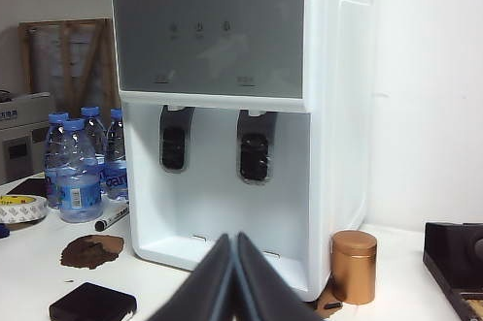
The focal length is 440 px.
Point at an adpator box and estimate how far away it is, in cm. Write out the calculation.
Pixel: (94, 309)
Endpoints: (58, 300), (127, 320)
Size in pixels = sqrt((127 - 58)^2 + (320 - 300)^2) = 72 px
Physical size: about 7.4 cm
Distance from the camera = focal length * physical size / size in pixels = 440 * 7.4 / 72 = 45.2 cm
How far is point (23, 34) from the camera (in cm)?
226.6
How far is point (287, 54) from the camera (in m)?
0.409
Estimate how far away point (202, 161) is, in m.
0.544
